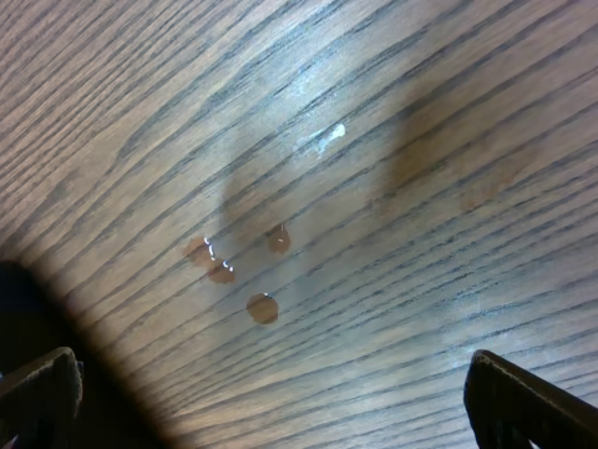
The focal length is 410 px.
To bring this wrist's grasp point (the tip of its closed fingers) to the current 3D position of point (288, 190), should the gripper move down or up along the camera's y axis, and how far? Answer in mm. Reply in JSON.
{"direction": "up", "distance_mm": 47}

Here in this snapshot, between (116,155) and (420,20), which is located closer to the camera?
(420,20)

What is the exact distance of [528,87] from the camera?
12.8 cm

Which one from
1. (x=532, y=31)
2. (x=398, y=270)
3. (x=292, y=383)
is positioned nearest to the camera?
(x=532, y=31)

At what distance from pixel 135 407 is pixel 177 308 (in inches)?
2.56

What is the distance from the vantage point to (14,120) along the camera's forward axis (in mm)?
158

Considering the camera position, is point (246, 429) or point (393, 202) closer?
point (393, 202)

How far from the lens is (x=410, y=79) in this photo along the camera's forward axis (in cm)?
13.2

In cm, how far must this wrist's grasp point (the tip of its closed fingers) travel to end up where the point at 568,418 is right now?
5.7

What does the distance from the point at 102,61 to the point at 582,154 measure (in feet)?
0.55

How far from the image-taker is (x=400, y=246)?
0.15 m

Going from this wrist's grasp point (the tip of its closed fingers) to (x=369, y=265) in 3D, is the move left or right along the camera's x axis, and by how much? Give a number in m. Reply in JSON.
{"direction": "right", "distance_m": 0.033}

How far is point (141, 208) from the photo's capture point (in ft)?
0.53

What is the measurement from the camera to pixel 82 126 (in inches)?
6.09

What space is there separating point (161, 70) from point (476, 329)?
0.493 feet

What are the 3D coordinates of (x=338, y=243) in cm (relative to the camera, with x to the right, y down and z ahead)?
(1.4, 0.7, 15.3)

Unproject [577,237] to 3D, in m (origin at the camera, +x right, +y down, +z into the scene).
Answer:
(0.092, 0.004, 0.139)

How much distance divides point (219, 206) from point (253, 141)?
2.9 cm

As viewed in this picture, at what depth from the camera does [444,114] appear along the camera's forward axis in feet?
0.44

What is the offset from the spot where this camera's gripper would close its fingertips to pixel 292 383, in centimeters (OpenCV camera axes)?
(0.4, 3.4, 8.1)

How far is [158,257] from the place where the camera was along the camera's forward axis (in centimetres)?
16.7

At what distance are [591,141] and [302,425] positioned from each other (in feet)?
0.51

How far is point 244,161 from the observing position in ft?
0.49

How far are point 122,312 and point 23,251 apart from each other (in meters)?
0.06

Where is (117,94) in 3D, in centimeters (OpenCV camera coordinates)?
(-6.9, -5.0, 14.9)

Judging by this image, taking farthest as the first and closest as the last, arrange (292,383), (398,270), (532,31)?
(292,383), (398,270), (532,31)

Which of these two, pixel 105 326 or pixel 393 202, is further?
pixel 105 326
